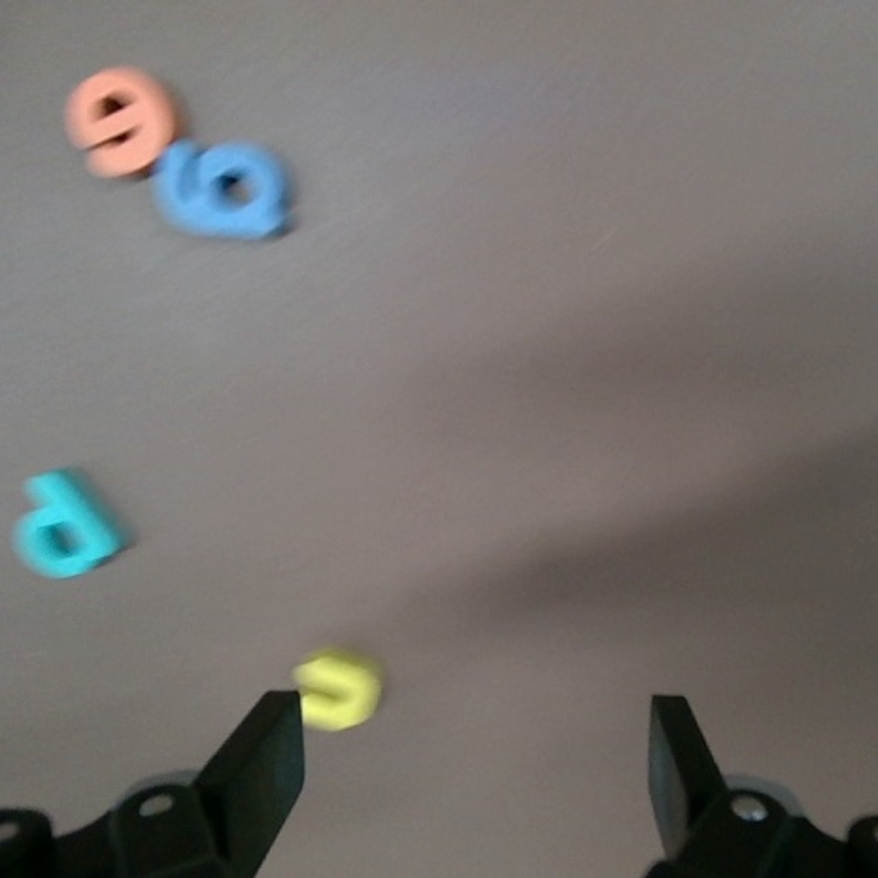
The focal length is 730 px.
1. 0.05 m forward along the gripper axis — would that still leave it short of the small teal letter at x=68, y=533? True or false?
true
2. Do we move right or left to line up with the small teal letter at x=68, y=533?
left
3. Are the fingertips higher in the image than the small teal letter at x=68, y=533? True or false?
false
